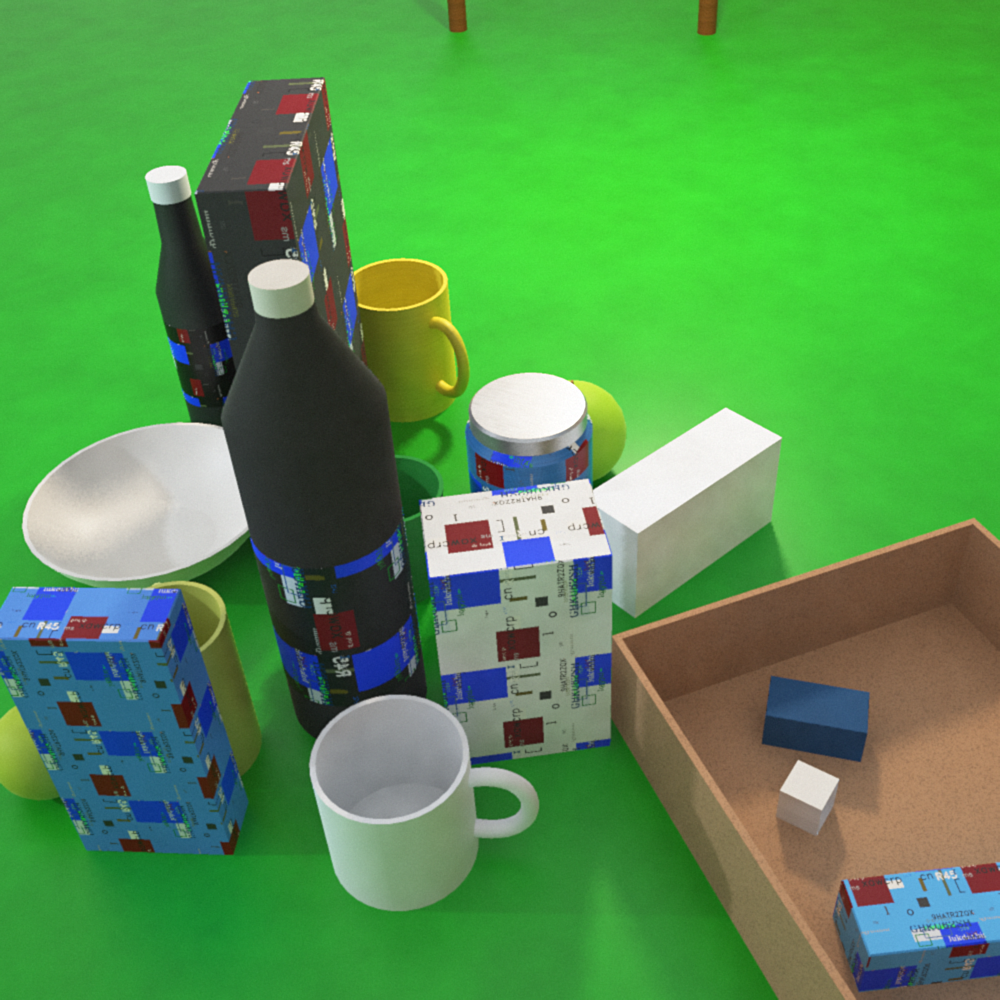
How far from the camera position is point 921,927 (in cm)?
57.7

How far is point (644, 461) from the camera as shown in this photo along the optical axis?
2.667 feet

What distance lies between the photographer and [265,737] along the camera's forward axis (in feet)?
2.43

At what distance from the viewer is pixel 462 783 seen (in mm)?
612

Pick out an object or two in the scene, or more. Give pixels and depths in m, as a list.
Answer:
- bowl [139, 508]: 0.919 m
- box [522, 617]: 0.639 m

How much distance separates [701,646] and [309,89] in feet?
1.51

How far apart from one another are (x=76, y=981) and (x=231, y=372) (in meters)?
0.49

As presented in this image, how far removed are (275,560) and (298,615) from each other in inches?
1.59

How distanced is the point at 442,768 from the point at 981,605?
0.37m

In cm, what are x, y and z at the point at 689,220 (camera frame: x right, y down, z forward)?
(20.6, -30.4, 126.1)

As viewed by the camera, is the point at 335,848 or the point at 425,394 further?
the point at 425,394

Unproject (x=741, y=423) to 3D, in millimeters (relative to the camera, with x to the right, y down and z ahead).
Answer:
(175, -56, 841)

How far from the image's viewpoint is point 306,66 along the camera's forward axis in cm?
170.2

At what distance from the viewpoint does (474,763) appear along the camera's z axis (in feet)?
2.35

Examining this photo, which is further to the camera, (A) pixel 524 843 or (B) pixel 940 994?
(A) pixel 524 843

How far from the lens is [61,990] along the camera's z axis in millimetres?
617

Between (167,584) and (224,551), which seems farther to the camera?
(224,551)

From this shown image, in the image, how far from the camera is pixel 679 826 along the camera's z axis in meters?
0.67
